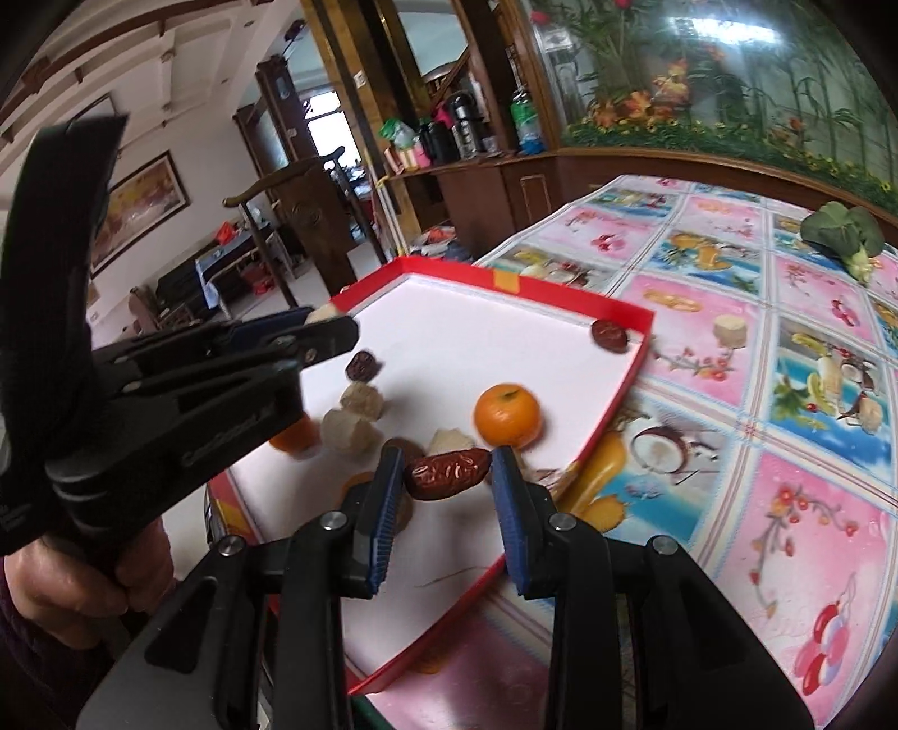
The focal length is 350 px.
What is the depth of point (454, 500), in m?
0.162
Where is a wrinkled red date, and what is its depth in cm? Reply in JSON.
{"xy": [447, 475], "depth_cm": 11.4}
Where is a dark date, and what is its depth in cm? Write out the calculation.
Pixel: (362, 365)
Endpoints: (350, 380), (374, 356)
Span in the image = √((374 - 350)² + (380 - 356)²) = 34 px
True span ≈ 2.5 cm
Depth = focal length × true span / span in the image = 350 × 2.5 / 34 = 25.7 cm
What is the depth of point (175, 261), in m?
3.352
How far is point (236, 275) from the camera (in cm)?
333.0
